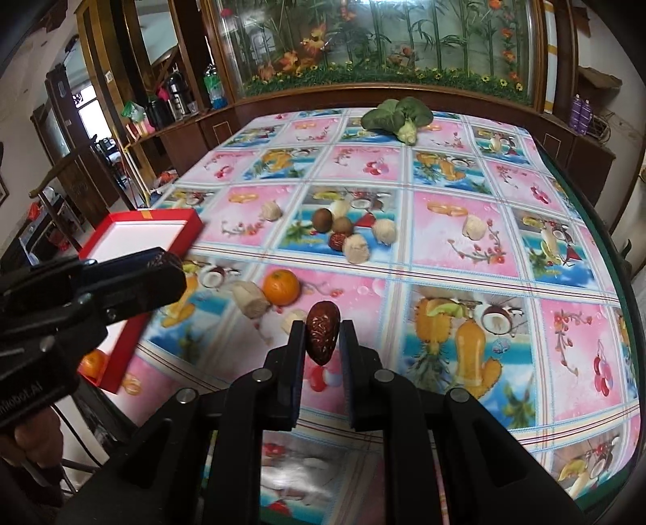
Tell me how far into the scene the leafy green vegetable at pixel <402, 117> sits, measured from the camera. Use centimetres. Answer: 38.4
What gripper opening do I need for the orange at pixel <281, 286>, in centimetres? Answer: 3.2
